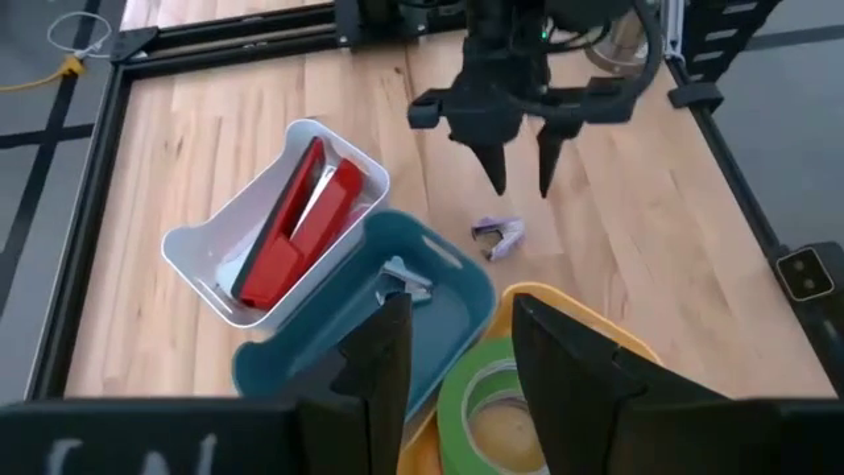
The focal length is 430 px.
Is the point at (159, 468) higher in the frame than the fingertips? No
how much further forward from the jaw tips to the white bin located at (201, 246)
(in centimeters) 30.0
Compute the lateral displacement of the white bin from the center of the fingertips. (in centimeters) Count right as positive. -23.6
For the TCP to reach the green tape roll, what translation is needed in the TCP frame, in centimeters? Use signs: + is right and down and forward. [3.4, 17.0, 18.2]
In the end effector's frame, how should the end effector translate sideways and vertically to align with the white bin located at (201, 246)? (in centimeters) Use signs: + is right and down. [-23.6, 9.4]
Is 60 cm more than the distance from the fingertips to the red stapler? Yes
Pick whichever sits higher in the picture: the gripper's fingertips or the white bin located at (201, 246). The white bin located at (201, 246)
